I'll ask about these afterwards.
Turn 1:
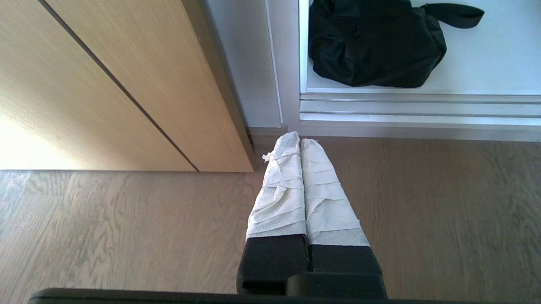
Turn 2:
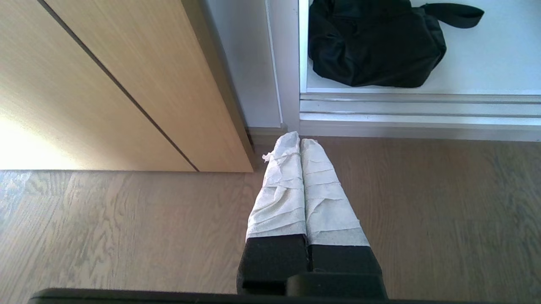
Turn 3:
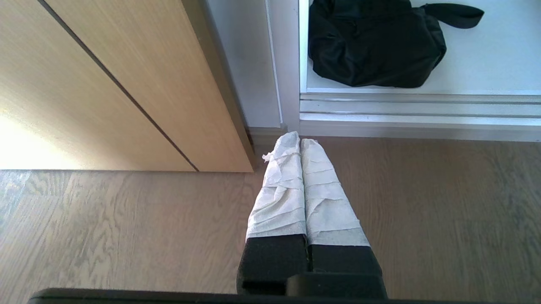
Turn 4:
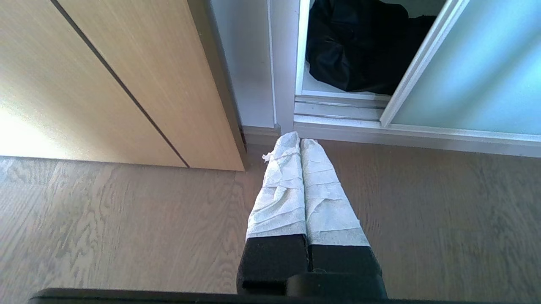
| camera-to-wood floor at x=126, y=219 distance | 73 cm |
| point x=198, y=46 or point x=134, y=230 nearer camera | point x=198, y=46 |
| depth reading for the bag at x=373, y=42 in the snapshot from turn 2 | 75 cm |
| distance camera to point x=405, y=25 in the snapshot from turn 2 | 76 cm |
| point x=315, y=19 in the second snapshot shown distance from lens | 74 cm |
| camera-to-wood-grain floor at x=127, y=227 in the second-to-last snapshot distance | 75 cm |
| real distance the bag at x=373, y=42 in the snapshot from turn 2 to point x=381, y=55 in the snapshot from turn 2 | 5 cm |
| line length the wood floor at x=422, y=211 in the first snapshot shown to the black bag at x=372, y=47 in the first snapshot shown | 45 cm |
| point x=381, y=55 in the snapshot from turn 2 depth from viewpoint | 72 cm |
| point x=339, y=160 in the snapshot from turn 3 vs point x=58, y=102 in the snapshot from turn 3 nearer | point x=58, y=102 in the snapshot from turn 3 |
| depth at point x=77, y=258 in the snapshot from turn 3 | 72 cm |
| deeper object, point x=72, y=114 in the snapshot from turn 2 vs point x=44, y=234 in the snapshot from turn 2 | point x=44, y=234 in the snapshot from turn 2 |
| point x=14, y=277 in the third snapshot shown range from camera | 71 cm |
